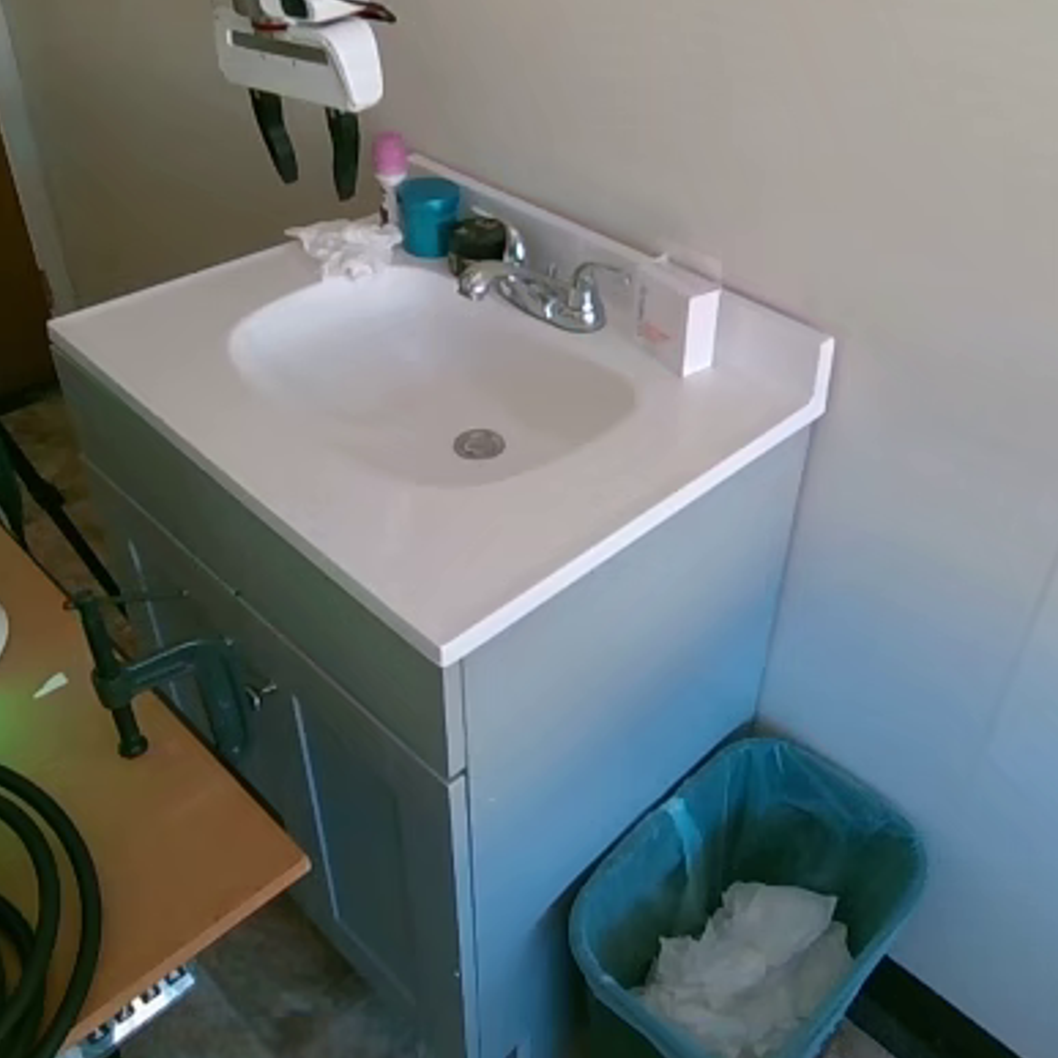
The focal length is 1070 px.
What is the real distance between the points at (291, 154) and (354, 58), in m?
0.180
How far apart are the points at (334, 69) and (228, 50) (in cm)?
15.3
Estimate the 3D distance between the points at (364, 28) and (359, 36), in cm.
1.1
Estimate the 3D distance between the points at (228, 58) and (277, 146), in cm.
9.0
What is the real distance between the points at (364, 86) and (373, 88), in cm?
1.0
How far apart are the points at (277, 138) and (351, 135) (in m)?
0.100
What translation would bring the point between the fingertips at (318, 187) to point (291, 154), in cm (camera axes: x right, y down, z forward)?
-3.0, -3.5, 1.0
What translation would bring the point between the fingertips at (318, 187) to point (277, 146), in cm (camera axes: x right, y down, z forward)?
-3.9, -3.9, -0.7
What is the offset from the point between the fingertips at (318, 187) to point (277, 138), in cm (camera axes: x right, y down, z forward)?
-3.8, -4.6, -1.0
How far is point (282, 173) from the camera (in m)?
1.076
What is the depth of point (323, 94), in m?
0.965
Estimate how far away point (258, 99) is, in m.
1.040
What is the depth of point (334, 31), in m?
0.916
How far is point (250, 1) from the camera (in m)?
0.928
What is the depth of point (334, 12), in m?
0.911
